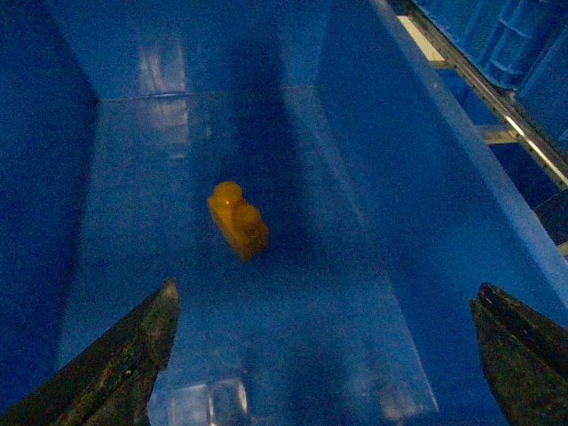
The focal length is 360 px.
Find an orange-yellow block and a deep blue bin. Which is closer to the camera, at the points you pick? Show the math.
Orange-yellow block: at (237, 217), depth ≈ 33.6 cm
Deep blue bin: at (311, 102), depth ≈ 50.9 cm
Comparison: 33.6 < 50.9
Answer: orange-yellow block
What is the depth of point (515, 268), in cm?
20.1
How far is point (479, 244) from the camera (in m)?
0.228
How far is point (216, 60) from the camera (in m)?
0.474
